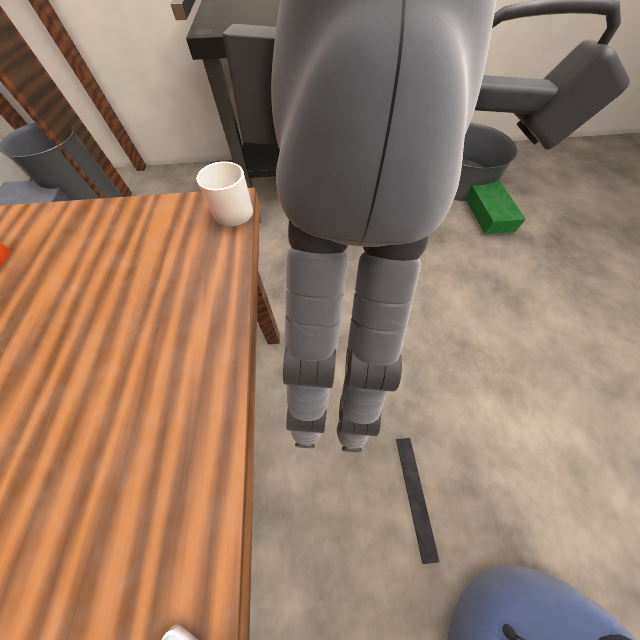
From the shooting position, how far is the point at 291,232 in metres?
0.099

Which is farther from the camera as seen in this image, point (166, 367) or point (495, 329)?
point (495, 329)

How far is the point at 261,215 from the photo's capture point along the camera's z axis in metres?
1.793

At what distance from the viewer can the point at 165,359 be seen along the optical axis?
0.473 m

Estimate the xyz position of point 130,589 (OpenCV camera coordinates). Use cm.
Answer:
(-23.6, 33.5, 32.8)

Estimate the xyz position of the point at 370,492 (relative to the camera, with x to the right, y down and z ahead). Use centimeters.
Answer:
(19.7, 67.2, 102.7)

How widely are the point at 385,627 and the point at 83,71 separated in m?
2.992

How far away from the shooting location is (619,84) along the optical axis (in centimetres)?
8.8

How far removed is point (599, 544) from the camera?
0.943 meters

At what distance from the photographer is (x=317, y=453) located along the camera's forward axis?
3.590ft

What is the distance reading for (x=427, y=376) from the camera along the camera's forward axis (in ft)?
4.083

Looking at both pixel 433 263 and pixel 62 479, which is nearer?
pixel 62 479

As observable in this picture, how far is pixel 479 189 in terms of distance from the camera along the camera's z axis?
1.711 meters

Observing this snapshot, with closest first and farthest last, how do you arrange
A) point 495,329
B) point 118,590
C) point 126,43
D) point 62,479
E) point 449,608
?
point 118,590, point 62,479, point 449,608, point 495,329, point 126,43

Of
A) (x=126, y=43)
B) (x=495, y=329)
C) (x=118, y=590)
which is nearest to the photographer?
(x=118, y=590)

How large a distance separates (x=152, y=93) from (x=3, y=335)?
197.6 centimetres

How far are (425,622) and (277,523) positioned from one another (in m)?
0.563

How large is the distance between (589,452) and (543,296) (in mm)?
778

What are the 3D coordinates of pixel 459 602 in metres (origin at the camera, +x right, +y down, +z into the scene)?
(0.451, 0.914, 0.853)

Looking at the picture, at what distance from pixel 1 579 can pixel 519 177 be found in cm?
284.8

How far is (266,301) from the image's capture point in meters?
1.035

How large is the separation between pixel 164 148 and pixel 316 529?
258.1 cm

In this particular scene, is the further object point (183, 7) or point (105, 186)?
point (105, 186)
